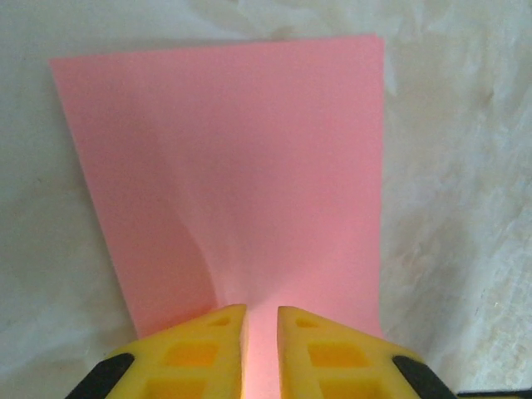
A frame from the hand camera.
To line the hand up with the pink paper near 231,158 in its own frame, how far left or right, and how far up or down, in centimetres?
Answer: left by 0.9, up by 4.4
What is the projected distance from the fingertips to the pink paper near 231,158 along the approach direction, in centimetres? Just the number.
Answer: 1.3
